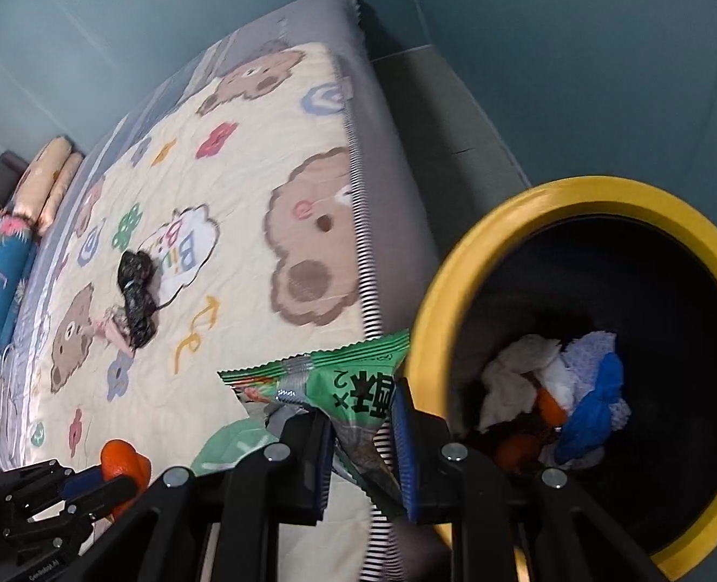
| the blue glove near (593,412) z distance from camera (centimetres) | 27 |
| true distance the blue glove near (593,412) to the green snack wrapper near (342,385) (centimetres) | 31 |
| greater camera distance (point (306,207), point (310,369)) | point (306,207) |
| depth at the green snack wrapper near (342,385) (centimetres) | 11 |
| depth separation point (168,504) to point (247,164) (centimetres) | 32 |
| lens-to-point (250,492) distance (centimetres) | 6 |
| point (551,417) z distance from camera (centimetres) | 30 |
